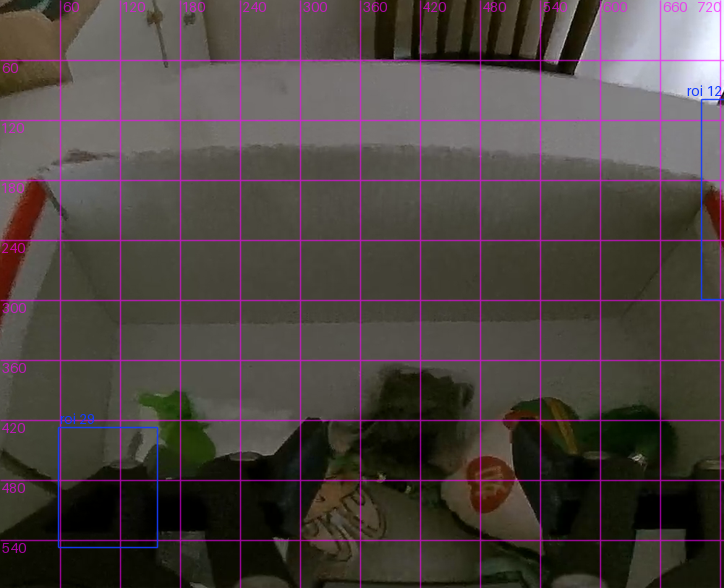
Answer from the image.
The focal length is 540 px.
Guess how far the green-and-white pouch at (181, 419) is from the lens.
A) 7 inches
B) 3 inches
A
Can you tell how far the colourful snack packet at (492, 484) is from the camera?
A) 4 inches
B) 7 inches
B
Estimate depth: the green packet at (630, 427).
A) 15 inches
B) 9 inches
B
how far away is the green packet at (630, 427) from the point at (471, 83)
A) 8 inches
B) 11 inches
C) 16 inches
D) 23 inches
B
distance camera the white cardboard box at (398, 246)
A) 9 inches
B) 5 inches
A
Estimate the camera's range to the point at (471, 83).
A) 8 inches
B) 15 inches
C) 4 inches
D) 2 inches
B
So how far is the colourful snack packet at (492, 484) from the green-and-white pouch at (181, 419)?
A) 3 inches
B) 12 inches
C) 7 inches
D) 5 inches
D
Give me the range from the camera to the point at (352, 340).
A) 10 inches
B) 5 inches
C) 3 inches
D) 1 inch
A
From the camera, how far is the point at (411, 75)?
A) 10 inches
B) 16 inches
B
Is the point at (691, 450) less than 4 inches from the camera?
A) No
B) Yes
A
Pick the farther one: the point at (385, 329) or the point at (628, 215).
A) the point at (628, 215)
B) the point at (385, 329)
B
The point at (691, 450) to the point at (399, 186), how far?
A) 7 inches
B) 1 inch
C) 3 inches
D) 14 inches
A
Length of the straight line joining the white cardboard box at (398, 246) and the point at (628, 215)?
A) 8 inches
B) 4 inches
B
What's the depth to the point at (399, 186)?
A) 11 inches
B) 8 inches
B
